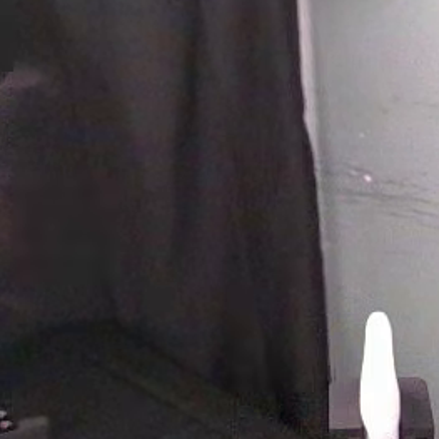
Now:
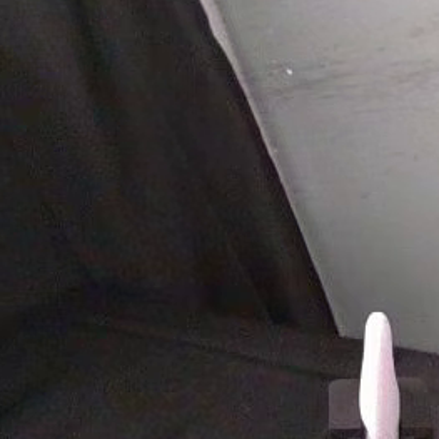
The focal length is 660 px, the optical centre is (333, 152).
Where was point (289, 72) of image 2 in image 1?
[367, 179]
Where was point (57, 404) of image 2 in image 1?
out of view
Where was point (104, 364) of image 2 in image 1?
[130, 428]
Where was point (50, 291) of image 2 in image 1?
[77, 318]
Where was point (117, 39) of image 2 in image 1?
[217, 100]
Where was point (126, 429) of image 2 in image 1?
out of view
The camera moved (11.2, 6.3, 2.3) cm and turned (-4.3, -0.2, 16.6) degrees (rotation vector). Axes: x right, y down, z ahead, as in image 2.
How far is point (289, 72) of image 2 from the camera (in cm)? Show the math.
Match in image 1: (367, 179)
Lens distortion: small
With the camera's turn undone = (367, 179) rotated by (4.3, 0.2, -16.6) degrees = (368, 119)
Parallax in x = 368 - 289 = 79 px
Pixels from centre = 368 - 333 = 35 px
Depth = (focal length * move right - pixels from centre * move ahead) / parallax = (660 * 11.2 - 35 * 2.3) / 79 = (7392 - 80.5) / 79 = 7311.5 / 79 = 92.6 cm
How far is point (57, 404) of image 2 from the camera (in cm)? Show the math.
Match in image 1: out of view, so can't triangulate
Estimated depth ~ 62.5 cm
